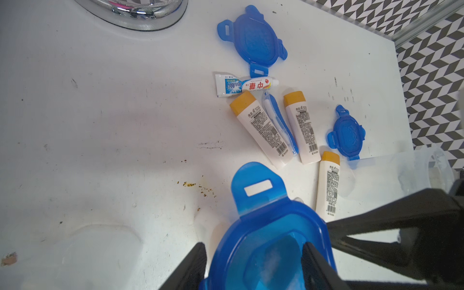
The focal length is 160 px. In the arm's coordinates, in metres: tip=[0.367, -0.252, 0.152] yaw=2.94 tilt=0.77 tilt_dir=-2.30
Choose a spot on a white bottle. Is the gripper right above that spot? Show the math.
White bottle: pixel (328, 185)
Where the gripper would land: (202, 214)
Error right in the image ≈ 0.209 m
Error up in the image ≈ 0.035 m
Image right, in the arm's axes = (cos(yaw), sin(yaw)) = (cos(2.94), sin(2.94)) = (-0.980, 0.200)
Image up, in the arm's axes = (-sin(yaw), cos(yaw)) = (-0.200, -0.980)
Move = error right · image right + error up · image up = 0.209 · (-0.980, 0.200) + 0.035 · (-0.200, -0.980) = (-0.212, 0.007) m
Goal = tip + move = (0.367, -0.252) + (-0.212, 0.007) = (0.155, -0.245) m
Distance to move = √((-0.212)² + 0.007²) = 0.212 m
Lined up (within 0.02 m)? 0.212 ≥ 0.02, so no
